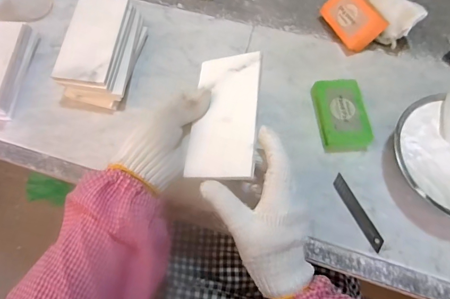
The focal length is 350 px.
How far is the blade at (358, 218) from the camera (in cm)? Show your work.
Edge pixels: (335, 177), (381, 248)
Physical size ≈ 10.7 cm
Apparent size = sqrt((381 - 335)^2 + (248 - 177)^2) = 85 px
Distance from the camera = focal length * physical size / apparent size = 350 * 10.7 / 85 = 44.1 cm
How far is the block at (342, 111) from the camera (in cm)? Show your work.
Edge pixels: (333, 80), (350, 151)
Physical size ≈ 10.3 cm
Apparent size = sqrt((350 - 333)^2 + (151 - 80)^2) = 73 px
Distance from the camera = focal length * physical size / apparent size = 350 * 10.3 / 73 = 49.4 cm
